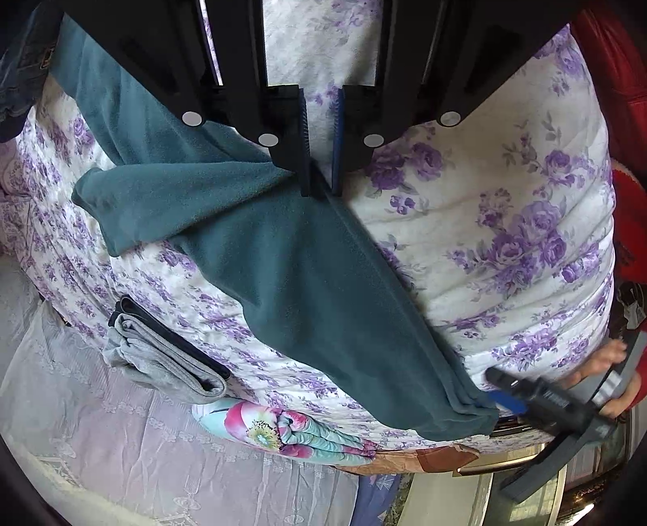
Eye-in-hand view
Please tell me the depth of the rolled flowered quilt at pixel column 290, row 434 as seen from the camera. Its depth is about 42.0 centimeters.
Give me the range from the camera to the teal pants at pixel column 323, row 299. It's roughly 15.4 centimeters from the lens.
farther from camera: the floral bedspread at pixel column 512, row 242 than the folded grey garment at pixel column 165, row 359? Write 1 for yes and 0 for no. 0
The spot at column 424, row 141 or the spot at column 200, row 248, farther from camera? The spot at column 200, row 248, I'd say.
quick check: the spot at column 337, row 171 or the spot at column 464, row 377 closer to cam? Closer: the spot at column 337, row 171
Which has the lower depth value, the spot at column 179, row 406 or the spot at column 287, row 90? The spot at column 287, row 90 is closer to the camera.
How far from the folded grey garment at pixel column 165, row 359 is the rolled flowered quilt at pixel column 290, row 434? About 30.2 centimeters apart.
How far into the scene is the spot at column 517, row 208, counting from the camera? Around 8.7 centimeters.
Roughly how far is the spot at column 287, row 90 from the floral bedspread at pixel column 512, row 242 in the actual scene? 11.9 centimeters
